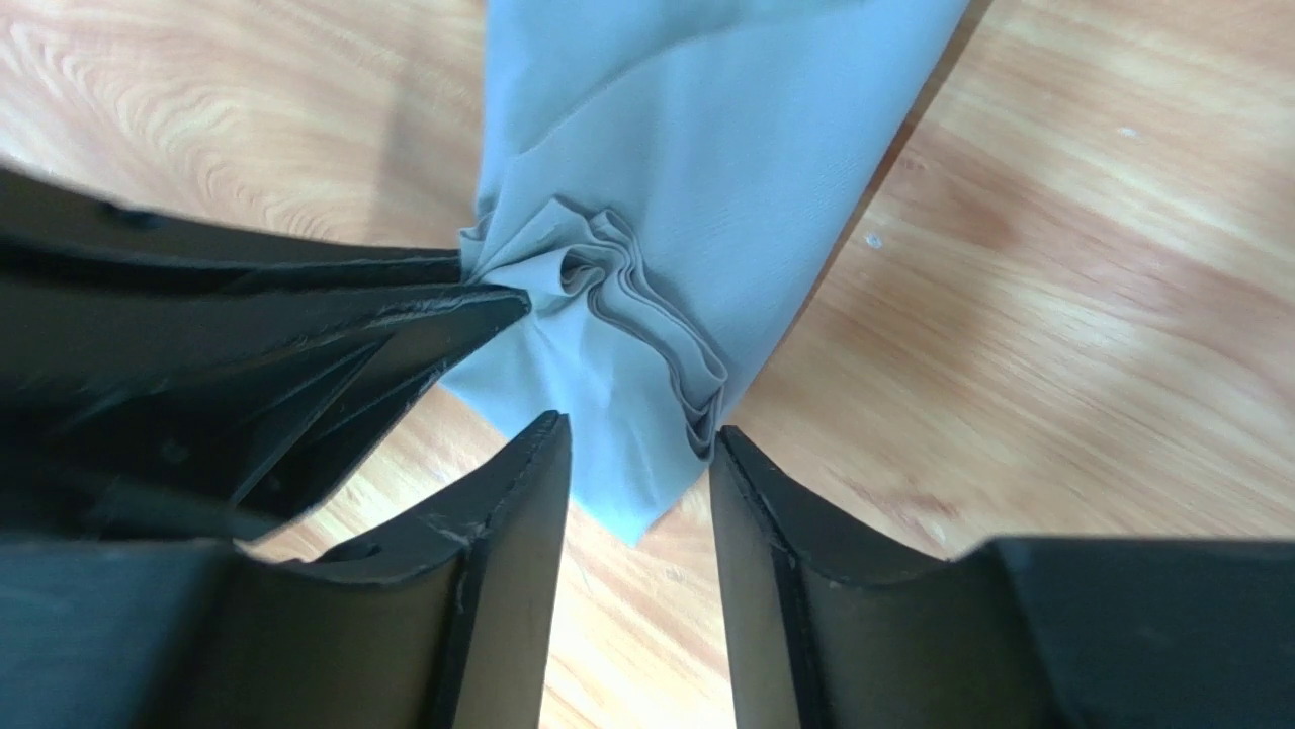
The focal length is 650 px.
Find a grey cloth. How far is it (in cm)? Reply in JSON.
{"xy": [694, 119], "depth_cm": 13.8}
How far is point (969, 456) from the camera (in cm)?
13.7
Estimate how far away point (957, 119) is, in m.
0.12
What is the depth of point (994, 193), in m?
0.12
